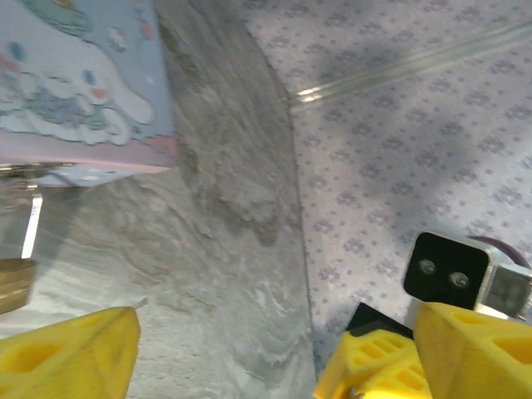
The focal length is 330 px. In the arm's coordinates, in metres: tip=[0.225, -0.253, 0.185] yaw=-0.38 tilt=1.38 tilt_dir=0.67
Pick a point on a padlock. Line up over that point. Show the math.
Padlock: pixel (12, 285)
Where the gripper would land: left of the picture
Offset right in the picture ~ 0.012 m
Offset up in the picture ~ 0.032 m
Picture right, in the arm's axes = (cos(yaw), sin(yaw)) = (cos(-0.38), sin(-0.38)) = (0.929, -0.371)
Picture up, in the arm's axes = (-sin(yaw), cos(yaw)) = (0.371, 0.929)
Move = offset right * picture right + offset up * picture up = 0.012 * (0.929, -0.371) + 0.032 * (0.371, 0.929) = (0.023, 0.025) m
Goal = tip + move = (0.225, -0.253) + (0.023, 0.025) = (0.248, -0.228) m
Distance to move = sqrt(0.023**2 + 0.025**2) = 0.034 m
Lined up before the move (within 0.02 m)? 0.034 >= 0.02, so no
